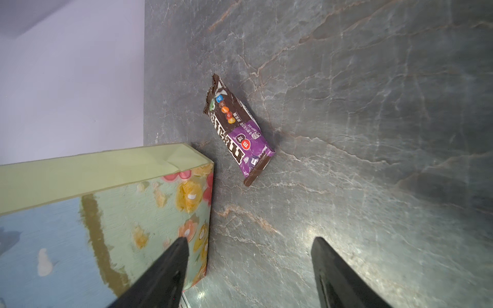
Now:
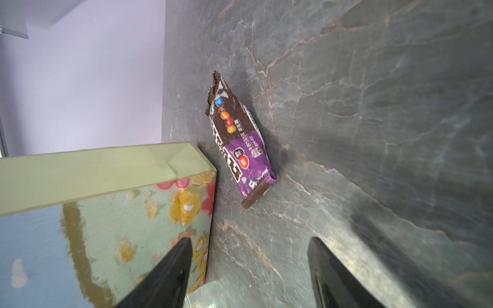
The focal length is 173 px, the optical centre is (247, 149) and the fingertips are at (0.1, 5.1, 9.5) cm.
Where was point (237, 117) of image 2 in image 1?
[235, 110]
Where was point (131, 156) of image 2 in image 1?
[131, 156]
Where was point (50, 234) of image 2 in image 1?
[71, 224]
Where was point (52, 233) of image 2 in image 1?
[73, 223]
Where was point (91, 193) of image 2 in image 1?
[104, 186]
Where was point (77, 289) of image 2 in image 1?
[97, 275]
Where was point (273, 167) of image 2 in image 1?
[269, 145]
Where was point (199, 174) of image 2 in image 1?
[199, 166]
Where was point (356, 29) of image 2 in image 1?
[323, 40]
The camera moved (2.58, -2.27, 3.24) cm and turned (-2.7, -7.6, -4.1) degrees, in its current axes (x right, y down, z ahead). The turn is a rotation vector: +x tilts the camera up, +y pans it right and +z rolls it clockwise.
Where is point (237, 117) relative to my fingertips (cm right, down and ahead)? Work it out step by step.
In image 1: (235, 110)
Lens distortion: small
With the camera's turn undone = (235, 110) rotated by (2.7, 7.6, 4.1) degrees = (261, 101)
Shift in x = 261 - 237 = 24 px
Pixels from centre = 261 - 247 = 14 px
Depth = (focal length · move right - pixels from centre · move ahead) / shift = (173 · 2.58 - 14 · 3.24) / 24 = (446.34 - 45.36) / 24 = 400.98 / 24 = 16.7 cm
Right of the camera ≈ -1.0 cm
Down from the camera ≈ -2.9 cm
Offset = (right, down, depth) - fingertips = (-1.0, -2.9, 16.7) - (0.1, 5.1, 9.5) = (-1.1, -8.0, 7.2) cm
Is that point where the fingertips would close? no
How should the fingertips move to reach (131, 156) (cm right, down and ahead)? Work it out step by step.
In image 1: (131, 156)
Lens distortion: small
With the camera's turn undone = (131, 156) rotated by (2.7, 7.6, 4.1) degrees = (162, 141)
Shift in x = 162 - 131 = 31 px
Pixels from centre = 162 - 247 = -85 px
Depth = (focal length · move right - pixels from centre · move ahead) / shift = (173 · 2.58 - (-85) · 3.24) / 31 = (446.34 - (-275.4)) / 31 = 721.74 / 31 = 23.3 cm
Right of the camera ≈ -15.7 cm
Down from the camera ≈ 0.8 cm
Offset = (right, down, depth) - fingertips = (-15.7, 0.8, 23.3) - (0.1, 5.1, 9.5) = (-15.8, -4.3, 13.8) cm
Is that point where the fingertips would close? no
